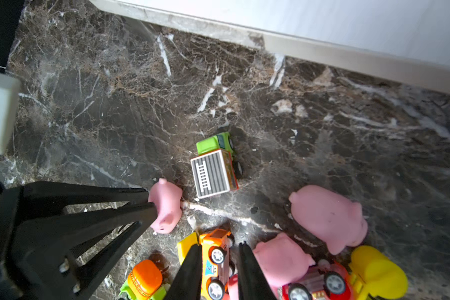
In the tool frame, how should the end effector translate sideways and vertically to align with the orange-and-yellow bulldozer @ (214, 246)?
0.3cm left, then 3.0cm down

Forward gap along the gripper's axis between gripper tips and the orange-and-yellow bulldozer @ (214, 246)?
2.4cm

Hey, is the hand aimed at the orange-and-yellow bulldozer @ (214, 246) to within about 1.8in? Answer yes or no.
yes

